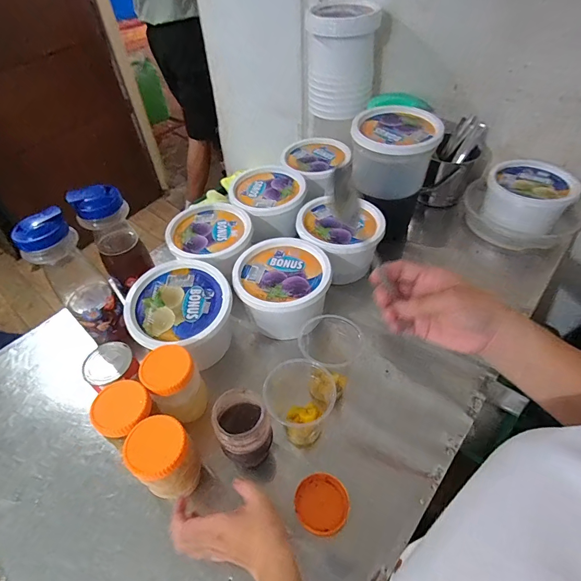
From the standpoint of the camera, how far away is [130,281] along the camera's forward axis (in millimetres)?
667

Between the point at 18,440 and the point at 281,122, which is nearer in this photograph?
the point at 18,440

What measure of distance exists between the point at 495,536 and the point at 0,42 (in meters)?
2.553

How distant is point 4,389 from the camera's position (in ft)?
2.086

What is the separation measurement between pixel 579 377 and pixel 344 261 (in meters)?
0.433

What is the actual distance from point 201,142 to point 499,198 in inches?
71.56

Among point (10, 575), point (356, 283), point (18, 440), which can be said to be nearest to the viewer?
point (10, 575)

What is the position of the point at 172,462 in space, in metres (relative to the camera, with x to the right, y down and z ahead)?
(-0.138, 0.201, 0.413)

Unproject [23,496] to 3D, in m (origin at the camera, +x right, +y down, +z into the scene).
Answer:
(-0.390, 0.302, 0.512)

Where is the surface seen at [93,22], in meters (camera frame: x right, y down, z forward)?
(-1.054, -1.425, 1.960)

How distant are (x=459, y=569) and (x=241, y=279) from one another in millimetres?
506

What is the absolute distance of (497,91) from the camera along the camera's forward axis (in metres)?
0.934

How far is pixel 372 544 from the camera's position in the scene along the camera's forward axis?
50.3 centimetres

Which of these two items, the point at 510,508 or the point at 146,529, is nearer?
the point at 510,508

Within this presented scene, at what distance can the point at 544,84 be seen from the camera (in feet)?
2.895

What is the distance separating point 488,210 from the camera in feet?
2.773

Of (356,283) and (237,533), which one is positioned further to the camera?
(356,283)

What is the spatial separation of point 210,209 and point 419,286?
1.796 feet

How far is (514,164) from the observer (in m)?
0.914

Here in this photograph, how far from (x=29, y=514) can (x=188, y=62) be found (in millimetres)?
1985

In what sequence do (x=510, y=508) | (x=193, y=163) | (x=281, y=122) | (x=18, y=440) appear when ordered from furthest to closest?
(x=193, y=163) → (x=281, y=122) → (x=18, y=440) → (x=510, y=508)

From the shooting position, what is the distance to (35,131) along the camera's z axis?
206.0cm

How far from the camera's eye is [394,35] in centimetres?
105.8
